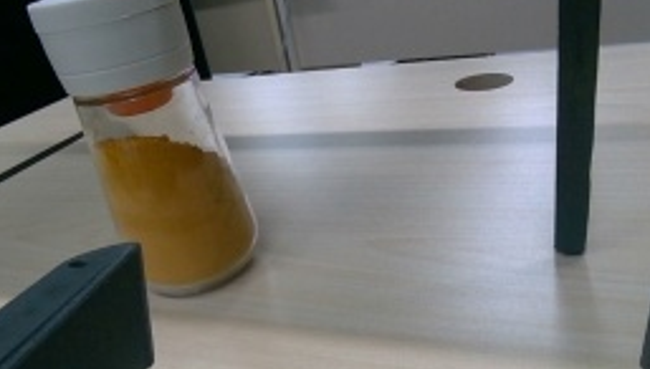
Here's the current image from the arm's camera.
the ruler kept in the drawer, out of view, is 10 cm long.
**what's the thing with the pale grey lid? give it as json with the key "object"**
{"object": "jar"}

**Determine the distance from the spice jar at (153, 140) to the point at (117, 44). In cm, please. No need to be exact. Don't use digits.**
four centimetres

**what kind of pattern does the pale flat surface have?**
it has a faint, streaky wood-grain pattern.

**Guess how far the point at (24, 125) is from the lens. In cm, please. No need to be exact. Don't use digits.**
fifty-seven centimetres

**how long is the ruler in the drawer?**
10 cm

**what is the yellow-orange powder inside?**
a clear glass jar

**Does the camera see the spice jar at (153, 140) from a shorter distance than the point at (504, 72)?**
yes

